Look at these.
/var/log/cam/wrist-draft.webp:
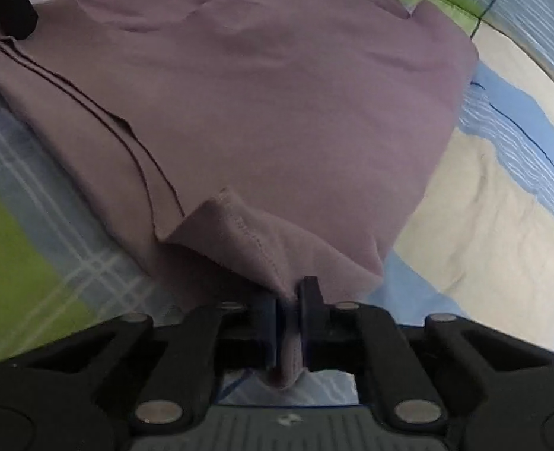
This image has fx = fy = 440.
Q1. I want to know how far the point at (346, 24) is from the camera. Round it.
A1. I'd say 31 cm.

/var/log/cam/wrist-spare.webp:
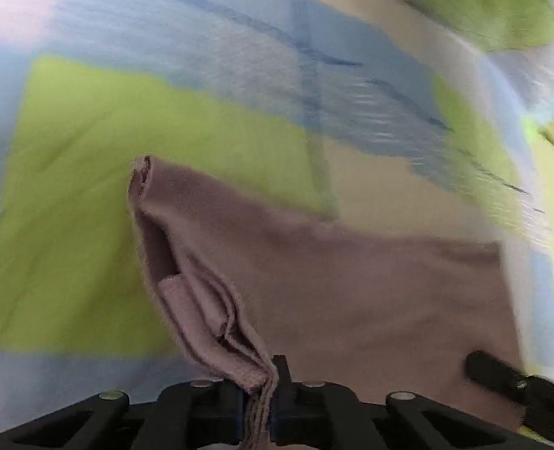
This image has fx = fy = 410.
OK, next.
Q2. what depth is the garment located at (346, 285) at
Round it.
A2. 20 cm.

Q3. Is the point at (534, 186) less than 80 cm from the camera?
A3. yes

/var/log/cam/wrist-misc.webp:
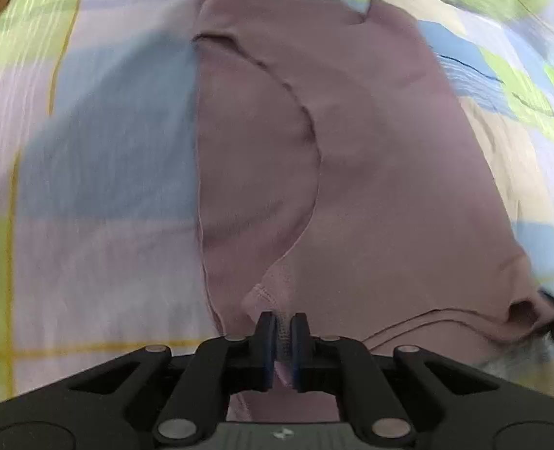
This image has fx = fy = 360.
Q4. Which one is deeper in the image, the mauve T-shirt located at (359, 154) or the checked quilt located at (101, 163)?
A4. the mauve T-shirt

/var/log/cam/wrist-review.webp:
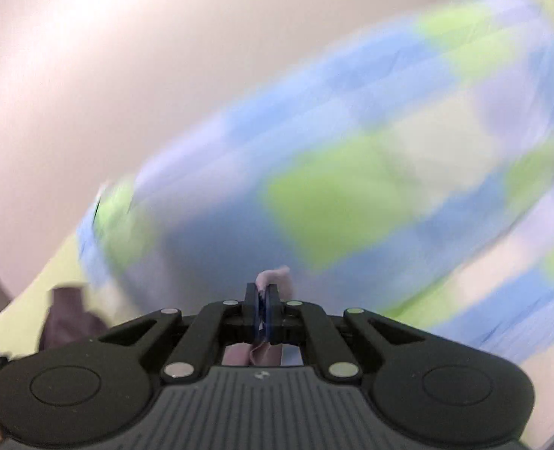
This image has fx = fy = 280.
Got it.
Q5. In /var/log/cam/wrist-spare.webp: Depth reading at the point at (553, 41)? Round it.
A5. About 40 cm from the camera.

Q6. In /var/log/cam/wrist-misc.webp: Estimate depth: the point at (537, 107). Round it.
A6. Depth: 37 cm.

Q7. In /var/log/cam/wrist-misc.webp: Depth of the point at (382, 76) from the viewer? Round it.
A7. It's roughly 26 cm from the lens.

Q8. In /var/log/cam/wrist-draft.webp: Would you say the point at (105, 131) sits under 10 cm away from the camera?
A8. no

